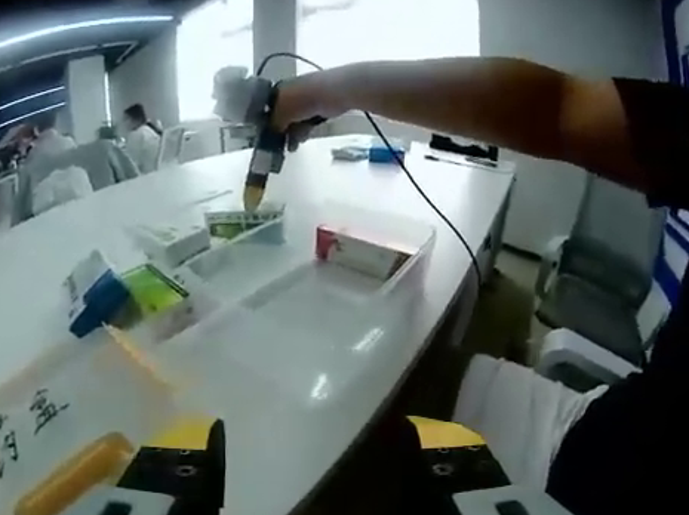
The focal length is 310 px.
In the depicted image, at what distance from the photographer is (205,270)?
1.190ft

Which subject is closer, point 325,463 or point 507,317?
point 325,463

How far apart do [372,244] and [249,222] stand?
19.4 cm

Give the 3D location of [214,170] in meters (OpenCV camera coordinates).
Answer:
(-0.450, -0.309, 1.000)

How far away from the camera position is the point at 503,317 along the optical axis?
1414 millimetres

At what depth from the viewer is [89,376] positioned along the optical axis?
0.639 feet

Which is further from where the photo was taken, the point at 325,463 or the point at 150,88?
the point at 150,88

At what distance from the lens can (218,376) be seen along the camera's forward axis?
9.07 inches

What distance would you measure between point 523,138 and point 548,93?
0.06m

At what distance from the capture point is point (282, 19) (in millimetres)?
2193

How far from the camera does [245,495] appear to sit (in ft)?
0.47

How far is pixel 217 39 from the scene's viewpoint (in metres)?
2.63

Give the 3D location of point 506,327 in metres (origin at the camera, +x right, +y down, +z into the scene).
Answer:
(0.786, 0.326, 1.343)

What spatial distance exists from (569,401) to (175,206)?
2.781 ft

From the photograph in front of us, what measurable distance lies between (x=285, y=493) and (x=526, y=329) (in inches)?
59.70

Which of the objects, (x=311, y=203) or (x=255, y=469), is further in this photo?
(x=311, y=203)

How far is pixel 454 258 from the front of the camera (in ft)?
1.46

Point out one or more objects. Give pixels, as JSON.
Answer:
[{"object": "clear plastic bin", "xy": [297, 329]}]
